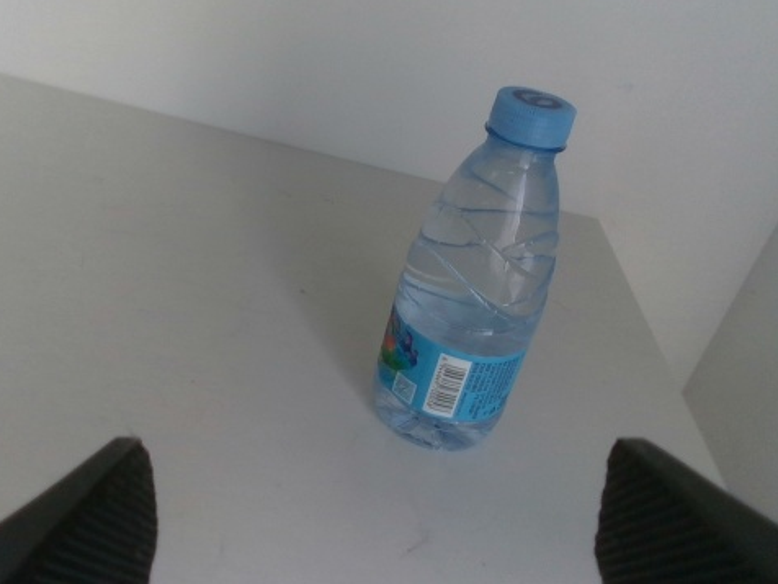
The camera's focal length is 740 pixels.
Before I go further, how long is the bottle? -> about 6 inches
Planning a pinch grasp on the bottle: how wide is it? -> about 2 inches
